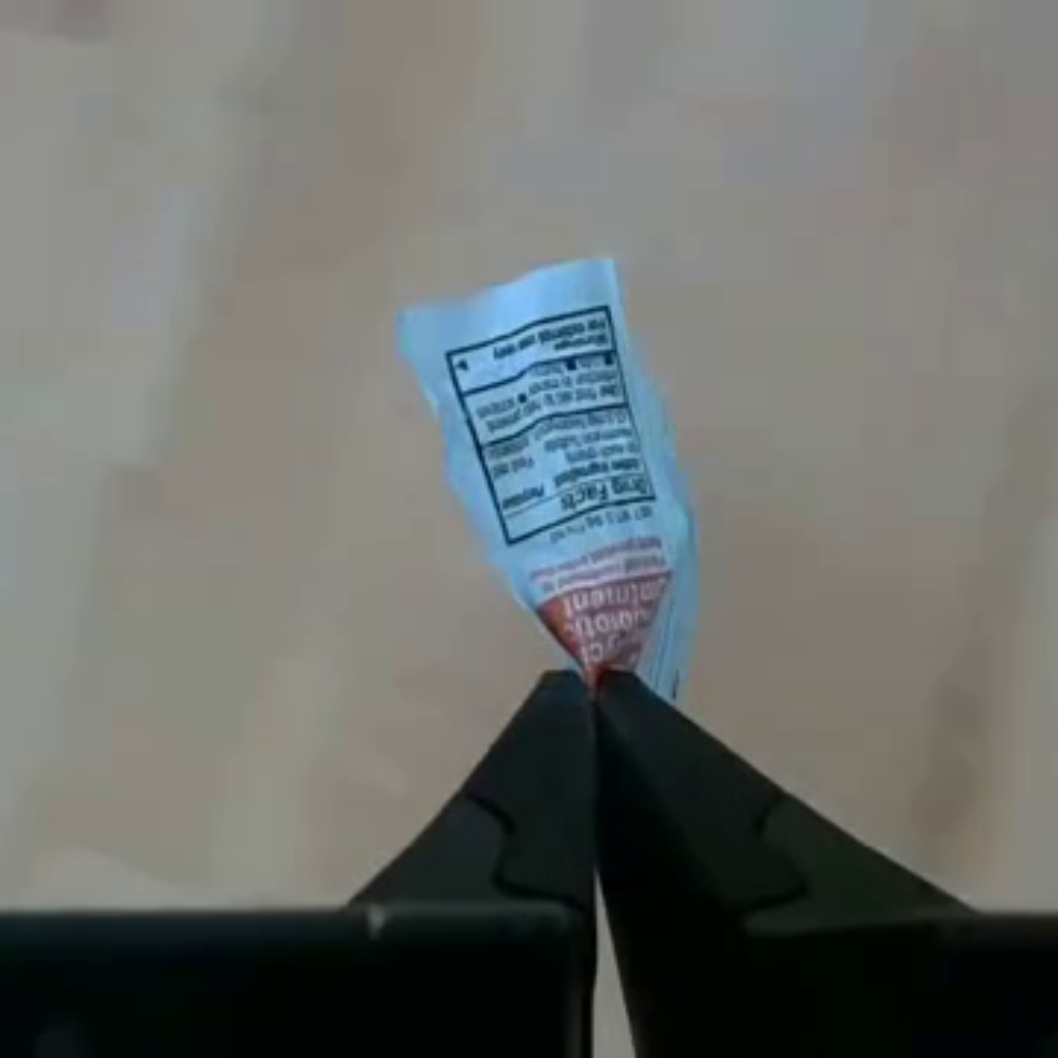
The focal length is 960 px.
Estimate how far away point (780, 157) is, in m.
0.197
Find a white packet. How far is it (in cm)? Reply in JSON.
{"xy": [518, 351], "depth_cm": 11.2}
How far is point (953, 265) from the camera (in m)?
0.189
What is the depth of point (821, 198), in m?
0.195
